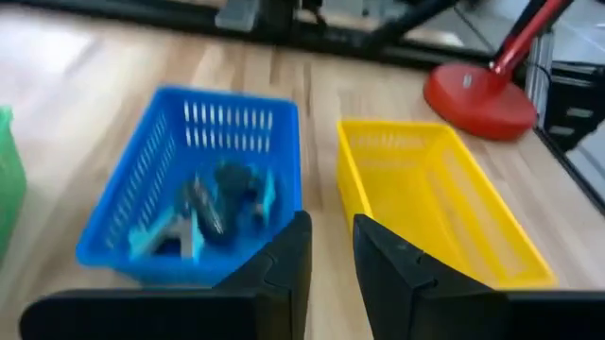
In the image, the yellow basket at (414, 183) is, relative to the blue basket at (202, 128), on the right.
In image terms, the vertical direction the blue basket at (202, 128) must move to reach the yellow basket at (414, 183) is down.
